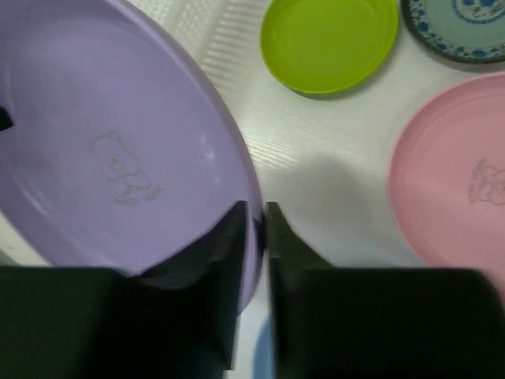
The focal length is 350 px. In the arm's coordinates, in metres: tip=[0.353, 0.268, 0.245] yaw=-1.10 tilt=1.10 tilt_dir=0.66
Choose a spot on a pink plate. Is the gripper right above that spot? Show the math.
Pink plate: at (466, 174)
Going straight down, the gripper lands at: (255, 209)
Error right in the picture ≈ 0.118 m
Error up in the picture ≈ 0.045 m
Picture right, in the arm's axes = (cos(yaw), sin(yaw)) = (cos(-1.10), sin(-1.10)) = (0.454, -0.891)
Picture up, in the arm's axes = (-sin(yaw), cos(yaw)) = (0.891, 0.454)
Move = error right * picture right + error up * picture up = 0.118 * (0.454, -0.891) + 0.045 * (0.891, 0.454) = (0.094, -0.085) m
Goal = tip + move = (0.353, 0.268) + (0.094, -0.085) = (0.447, 0.183) m
Length of the move = sqrt(0.094^2 + (-0.085)^2) = 0.127 m
Lined up (within 0.02 m)? 0.127 >= 0.02, so no
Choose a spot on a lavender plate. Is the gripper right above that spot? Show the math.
Lavender plate: at (122, 160)
Going straight down, the gripper lands at: (255, 209)
Error right in the picture ≈ -0.081 m
Error up in the picture ≈ 0.028 m
Picture right, in the arm's axes = (cos(yaw), sin(yaw)) = (cos(-1.10), sin(-1.10)) = (0.454, -0.891)
Picture up, in the arm's axes = (-sin(yaw), cos(yaw)) = (0.891, 0.454)
Move = error right * picture right + error up * picture up = -0.081 * (0.454, -0.891) + 0.028 * (0.891, 0.454) = (-0.012, 0.085) m
Goal = tip + move = (0.353, 0.268) + (-0.012, 0.085) = (0.341, 0.353) m
Length of the move = sqrt((-0.012)^2 + 0.085^2) = 0.086 m
Lined up (within 0.02 m)? 0.086 >= 0.02, so no
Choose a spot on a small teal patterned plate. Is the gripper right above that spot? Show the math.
Small teal patterned plate: at (474, 8)
Going straight down, the gripper lands at: (255, 209)
Error right in the picture ≈ 0.141 m
Error up in the picture ≈ 0.210 m
Picture right, in the arm's axes = (cos(yaw), sin(yaw)) = (cos(-1.10), sin(-1.10)) = (0.454, -0.891)
Picture up, in the arm's axes = (-sin(yaw), cos(yaw)) = (0.891, 0.454)
Move = error right * picture right + error up * picture up = 0.141 * (0.454, -0.891) + 0.210 * (0.891, 0.454) = (0.251, -0.030) m
Goal = tip + move = (0.353, 0.268) + (0.251, -0.030) = (0.604, 0.238) m
Length of the move = sqrt(0.251^2 + (-0.030)^2) = 0.253 m
Lined up (within 0.02 m)? 0.253 >= 0.02, so no
